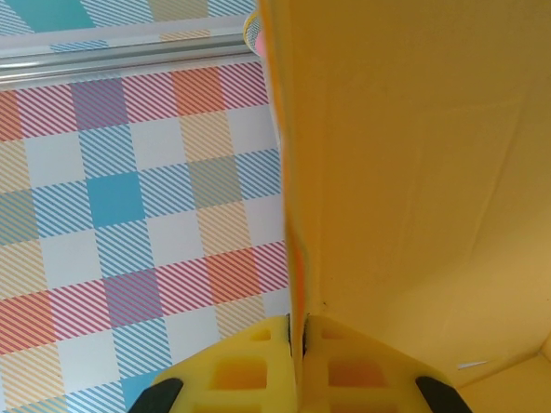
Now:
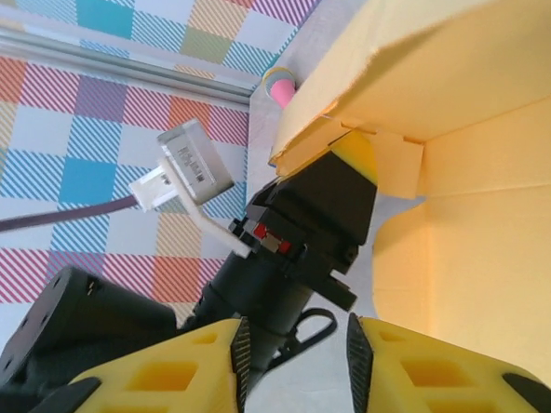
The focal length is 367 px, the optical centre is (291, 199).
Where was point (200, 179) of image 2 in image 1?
moved
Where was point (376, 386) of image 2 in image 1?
on the gripper
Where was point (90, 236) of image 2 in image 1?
[135, 254]
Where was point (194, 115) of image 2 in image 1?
[202, 86]
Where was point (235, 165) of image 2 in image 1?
[265, 130]
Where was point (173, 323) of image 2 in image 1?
moved
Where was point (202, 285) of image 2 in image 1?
[262, 275]
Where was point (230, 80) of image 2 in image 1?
[228, 30]
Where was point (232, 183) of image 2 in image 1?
moved
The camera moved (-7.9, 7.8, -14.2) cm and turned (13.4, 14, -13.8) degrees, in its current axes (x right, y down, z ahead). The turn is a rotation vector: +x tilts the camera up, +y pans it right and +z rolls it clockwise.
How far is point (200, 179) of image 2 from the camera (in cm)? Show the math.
Same point in image 1: it moved, so can't triangulate
Depth ≈ 19.0 cm
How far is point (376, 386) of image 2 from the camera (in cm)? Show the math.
Same point in image 1: it moves with the camera, so can't triangulate
Depth ≈ 6.6 cm
